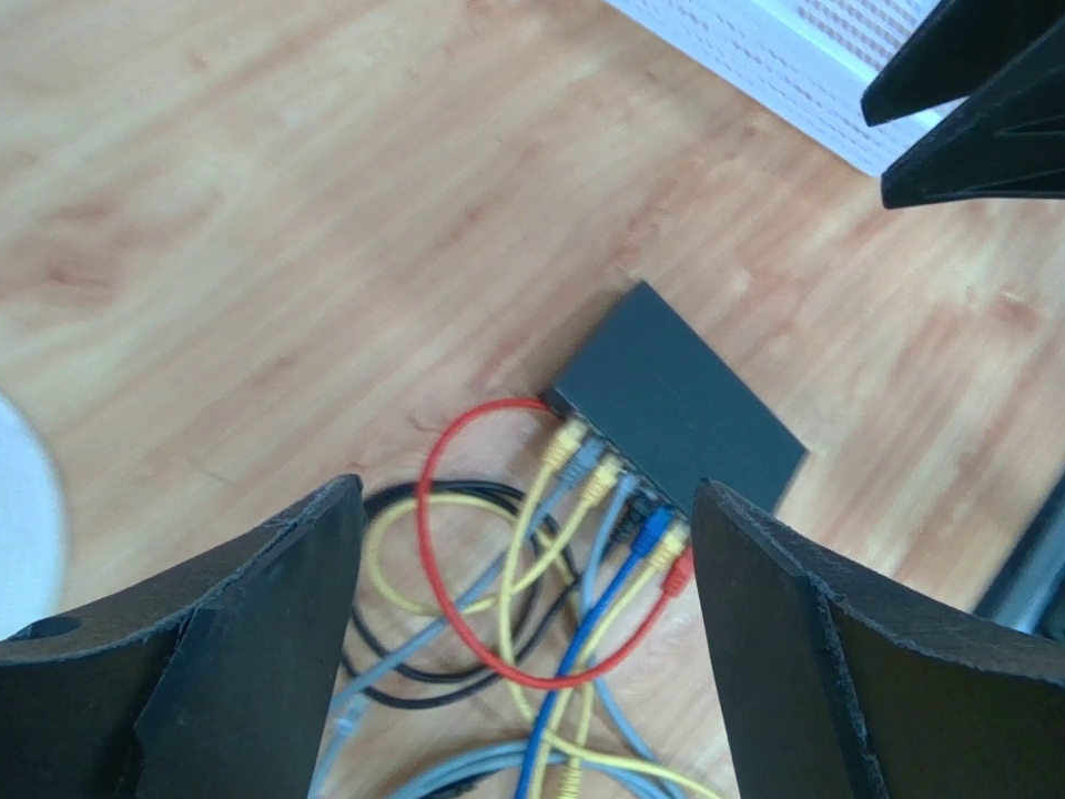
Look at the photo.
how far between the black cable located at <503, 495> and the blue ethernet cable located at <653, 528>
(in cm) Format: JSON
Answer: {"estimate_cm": 9.0}
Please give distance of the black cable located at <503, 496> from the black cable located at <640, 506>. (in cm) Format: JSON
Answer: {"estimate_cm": 8.1}
